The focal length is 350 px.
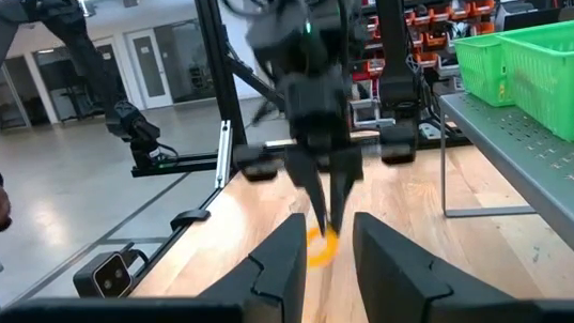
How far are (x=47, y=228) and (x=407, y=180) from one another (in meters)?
2.794

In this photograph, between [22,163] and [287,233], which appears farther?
[22,163]

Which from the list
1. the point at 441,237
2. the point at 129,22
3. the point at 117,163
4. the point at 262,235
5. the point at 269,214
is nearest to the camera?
the point at 441,237

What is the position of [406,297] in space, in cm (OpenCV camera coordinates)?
(2.3, 2.6, 6.5)

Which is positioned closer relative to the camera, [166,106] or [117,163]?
[117,163]

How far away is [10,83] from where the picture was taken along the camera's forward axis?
4.408 metres

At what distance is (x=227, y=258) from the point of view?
430mm

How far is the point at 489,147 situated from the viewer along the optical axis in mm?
233

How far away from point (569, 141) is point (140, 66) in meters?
4.934

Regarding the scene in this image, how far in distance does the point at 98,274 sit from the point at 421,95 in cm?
62.2

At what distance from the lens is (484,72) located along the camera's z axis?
30.5cm

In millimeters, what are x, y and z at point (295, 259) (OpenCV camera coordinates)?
(2, 21, 73)

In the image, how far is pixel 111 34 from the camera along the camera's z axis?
4.413 m

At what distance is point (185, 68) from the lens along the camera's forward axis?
4.471m

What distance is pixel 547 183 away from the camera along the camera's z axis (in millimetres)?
166

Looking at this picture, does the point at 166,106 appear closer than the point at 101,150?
No

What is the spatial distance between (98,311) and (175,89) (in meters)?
4.863

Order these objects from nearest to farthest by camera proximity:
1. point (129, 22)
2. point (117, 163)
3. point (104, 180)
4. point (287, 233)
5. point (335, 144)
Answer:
point (287, 233), point (335, 144), point (104, 180), point (117, 163), point (129, 22)

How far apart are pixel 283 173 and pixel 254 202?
4.88 inches

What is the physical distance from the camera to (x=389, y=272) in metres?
0.073

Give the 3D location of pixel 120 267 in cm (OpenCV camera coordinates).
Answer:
(-18.6, 11.9, 38.6)

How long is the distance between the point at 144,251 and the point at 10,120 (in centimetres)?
528.4

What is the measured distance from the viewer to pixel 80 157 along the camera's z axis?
4251mm
